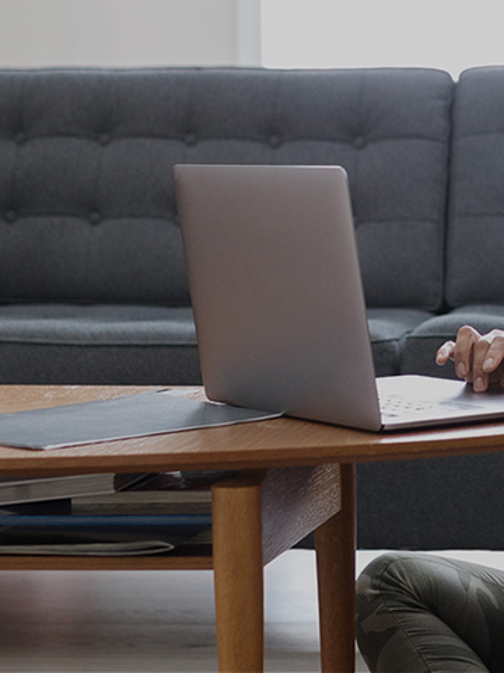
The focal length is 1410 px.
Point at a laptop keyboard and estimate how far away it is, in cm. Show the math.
Location: (417, 407)
Edge pixels: (380, 407), (473, 405)
Size in the image = √((473 − 380)² + (407 − 405)²) = 93 px
Actual size ≈ 8.5 cm
Depth = focal length × actual size / size in the image = 1410 × 8.5 / 93 = 128.9 cm
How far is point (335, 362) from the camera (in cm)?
123.3
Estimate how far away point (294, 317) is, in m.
1.261
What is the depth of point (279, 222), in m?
1.243
